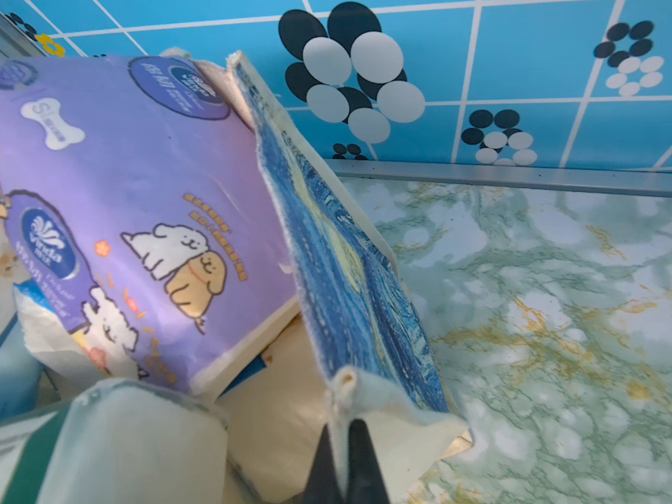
> 6 cm: is the surface at x=43, y=124 farther than that from the camera?
Yes
> What's the camera depth reading for the surface at x=666, y=133 in cm? Digits only.
34.0
> The surface at x=645, y=32 or the surface at x=69, y=166: which one is nearer the camera?
surface at x=69, y=166
> How far back from the lens is the surface at x=407, y=46 in cm? Digits only.
33.8
> What's the distance from my viewpoint to the surface at x=519, y=368 in cm? Digits only.
31.7
> distance camera the surface at x=458, y=33
(in cm) Digits only.
31.4
